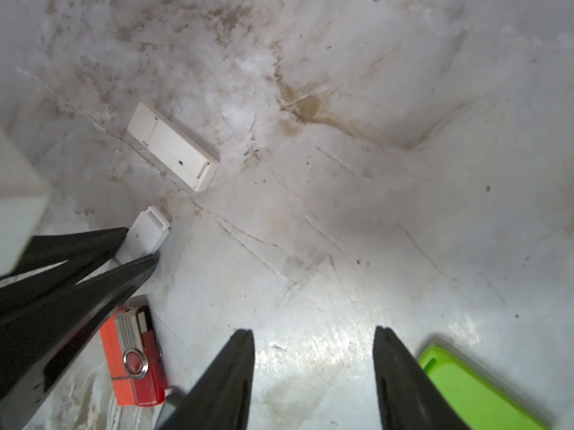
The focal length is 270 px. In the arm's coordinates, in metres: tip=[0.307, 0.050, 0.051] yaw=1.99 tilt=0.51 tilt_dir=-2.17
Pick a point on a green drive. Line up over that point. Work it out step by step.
Green drive: pixel (476, 391)
Going straight down, the gripper lands at: (339, 295)
Gap right in the picture ≈ 0.060 m
Gap up in the picture ≈ -0.029 m
Picture right, in the arm's axes = (cos(yaw), sin(yaw)) = (cos(1.99), sin(1.99)) = (-0.407, 0.913)
Picture up, in the arm's axes = (-sin(yaw), cos(yaw)) = (-0.913, -0.407)
Move = gap right × picture right + gap up × picture up = 0.060 × (-0.407, 0.913) + (-0.029) × (-0.913, -0.407) = (0.002, 0.067) m
Goal = tip + move = (0.307, 0.050) + (0.002, 0.067) = (0.309, 0.117) m
Length of the move = √(0.002² + 0.067²) = 0.067 m
Lined up to begin with (within 0.02 m)? 0.067 ≥ 0.02, so no
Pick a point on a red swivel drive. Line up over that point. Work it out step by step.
Red swivel drive: pixel (132, 361)
Going straight down, the gripper lands at: (339, 295)
Gap right in the picture ≈ -0.121 m
Gap up in the picture ≈ -0.048 m
Picture right, in the arm's axes = (cos(yaw), sin(yaw)) = (cos(1.99), sin(1.99)) = (-0.407, 0.913)
Picture up, in the arm's axes = (-sin(yaw), cos(yaw)) = (-0.913, -0.407)
Move = gap right × picture right + gap up × picture up = -0.121 × (-0.407, 0.913) + (-0.048) × (-0.913, -0.407) = (0.093, -0.091) m
Goal = tip + move = (0.307, 0.050) + (0.093, -0.091) = (0.400, -0.041) m
Length of the move = √(0.093² + (-0.091)²) = 0.130 m
Lined up to begin with (within 0.02 m)? 0.130 ≥ 0.02, so no
